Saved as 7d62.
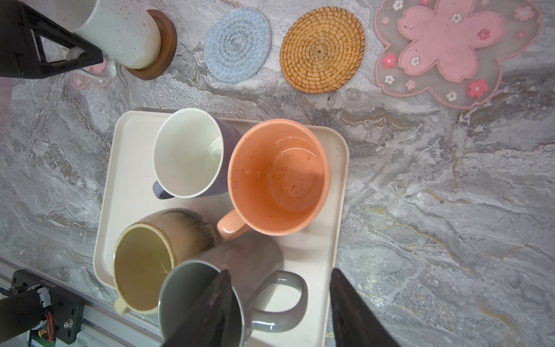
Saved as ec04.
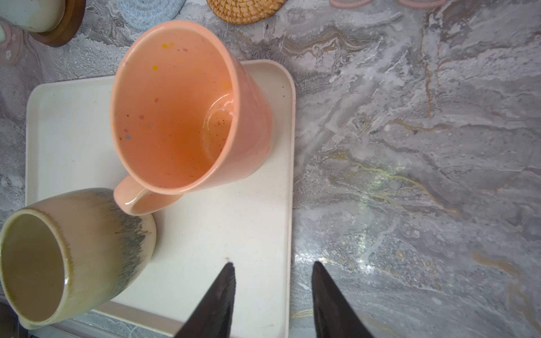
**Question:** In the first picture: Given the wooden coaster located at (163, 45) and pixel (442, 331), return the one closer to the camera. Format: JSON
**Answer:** {"estimate": "pixel (442, 331)"}

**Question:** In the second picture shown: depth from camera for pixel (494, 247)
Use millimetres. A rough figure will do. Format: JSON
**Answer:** {"estimate_mm": 145}

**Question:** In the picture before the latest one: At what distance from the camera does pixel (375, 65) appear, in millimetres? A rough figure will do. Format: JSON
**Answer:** {"estimate_mm": 235}

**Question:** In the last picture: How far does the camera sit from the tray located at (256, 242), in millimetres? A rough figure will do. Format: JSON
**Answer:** {"estimate_mm": 192}

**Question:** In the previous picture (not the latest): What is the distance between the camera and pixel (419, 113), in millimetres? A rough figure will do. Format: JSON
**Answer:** {"estimate_mm": 220}

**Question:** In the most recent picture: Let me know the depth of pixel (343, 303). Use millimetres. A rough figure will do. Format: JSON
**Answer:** {"estimate_mm": 68}

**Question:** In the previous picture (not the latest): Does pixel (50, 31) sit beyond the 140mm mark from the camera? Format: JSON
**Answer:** {"estimate": true}

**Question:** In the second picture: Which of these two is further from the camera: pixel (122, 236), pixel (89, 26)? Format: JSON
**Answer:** {"estimate": "pixel (89, 26)"}

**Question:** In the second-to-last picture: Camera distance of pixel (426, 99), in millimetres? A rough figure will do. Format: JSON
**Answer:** {"estimate_mm": 219}

